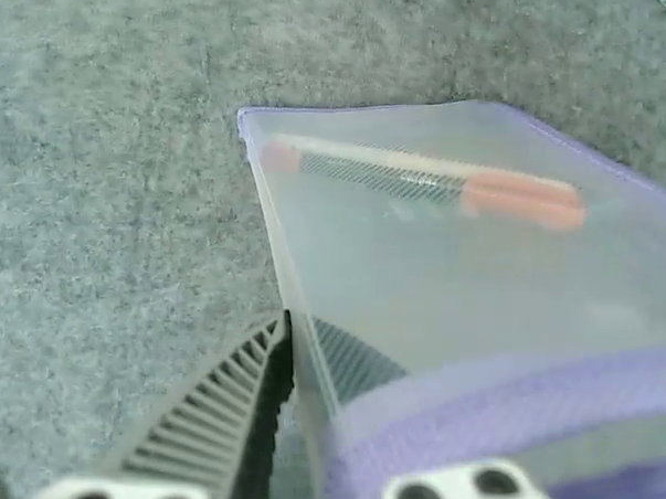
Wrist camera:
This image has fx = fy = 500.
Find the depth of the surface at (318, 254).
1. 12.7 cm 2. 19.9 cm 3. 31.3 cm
2.
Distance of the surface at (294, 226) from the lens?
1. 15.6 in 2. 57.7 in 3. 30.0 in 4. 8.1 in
4.
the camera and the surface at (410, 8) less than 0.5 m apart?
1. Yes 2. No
1.
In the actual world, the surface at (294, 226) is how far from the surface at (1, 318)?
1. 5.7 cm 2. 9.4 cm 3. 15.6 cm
3.
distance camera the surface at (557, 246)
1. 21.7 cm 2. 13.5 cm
1.
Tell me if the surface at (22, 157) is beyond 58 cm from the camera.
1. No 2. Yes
1.
